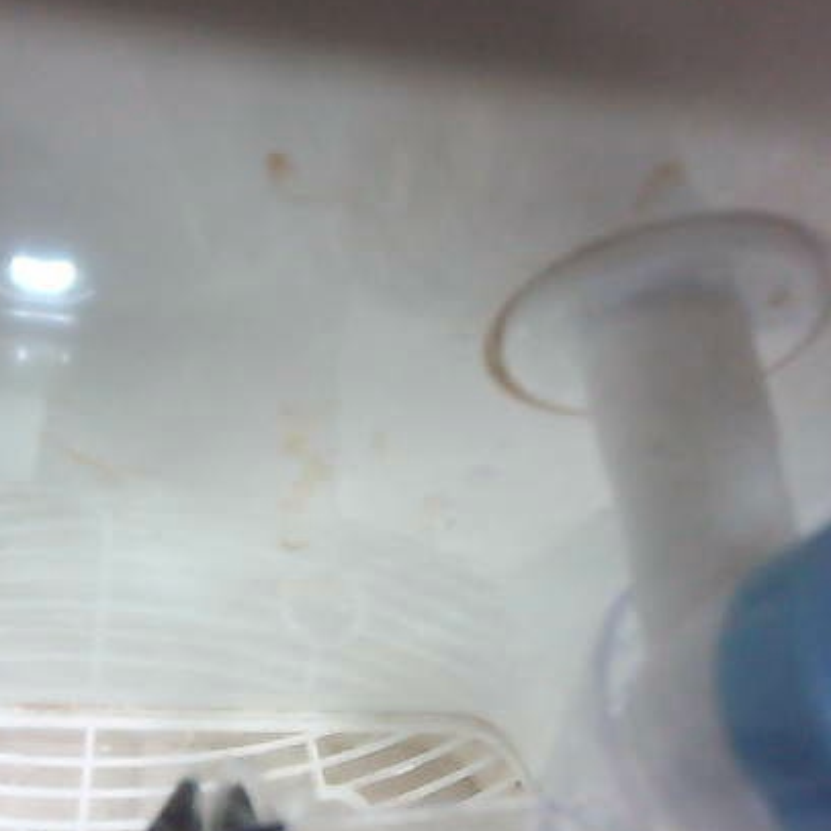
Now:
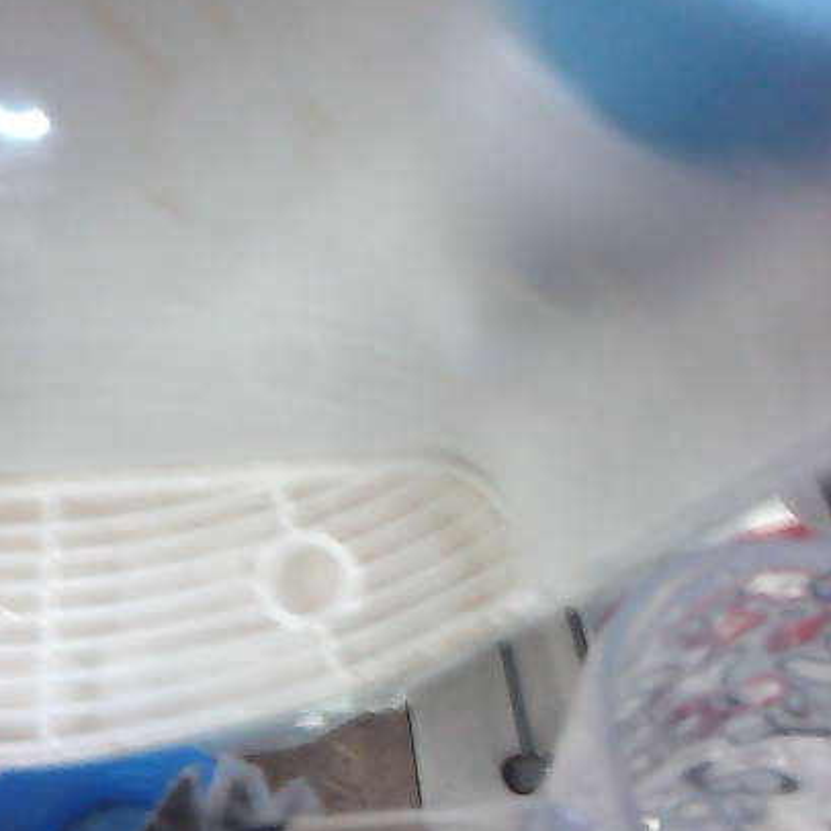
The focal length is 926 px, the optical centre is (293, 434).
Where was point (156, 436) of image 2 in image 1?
[212, 691]
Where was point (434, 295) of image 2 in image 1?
[510, 624]
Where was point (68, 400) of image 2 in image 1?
[144, 662]
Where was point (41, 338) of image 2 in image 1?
[142, 623]
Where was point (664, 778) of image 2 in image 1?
out of view
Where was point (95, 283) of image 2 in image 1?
[210, 594]
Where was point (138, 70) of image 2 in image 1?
[315, 481]
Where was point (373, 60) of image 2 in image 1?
[515, 492]
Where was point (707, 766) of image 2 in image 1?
out of view
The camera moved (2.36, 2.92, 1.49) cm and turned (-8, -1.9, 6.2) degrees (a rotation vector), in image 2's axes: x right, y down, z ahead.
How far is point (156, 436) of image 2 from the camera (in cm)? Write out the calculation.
In image 1: (212, 691)
Lens distortion: small
With the camera's turn undone = (212, 691) rotated by (8, 1.9, -6.2) degrees = (265, 561)
Disparity in y = 561 - 436 = 125 px
Pixels from centre = 561 - 434 = 127 px
Depth = (focal length × move down - pixels from centre × move ahead) / disparity = (926 × 2.92 - 127 × 1.49) / 125 = (2703.92 - 189.23) / 125 = 2514.69 / 125 = 20.1 cm
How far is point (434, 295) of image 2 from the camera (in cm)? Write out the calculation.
In image 1: (510, 624)
Lens distortion: small
With the camera's turn undone = (510, 624) rotated by (8, 1.9, -6.2) degrees = (551, 468)
Disparity in y = 468 - 295 = 173 px
Pixels from centre = 468 - 434 = 34 px
Depth = (focal length × move down - pixels from centre × move ahead) / disparity = (926 × 2.92 - 34 × 1.49) / 173 = (2703.92 - 50.66) / 173 = 2653.26 / 173 = 15.3 cm
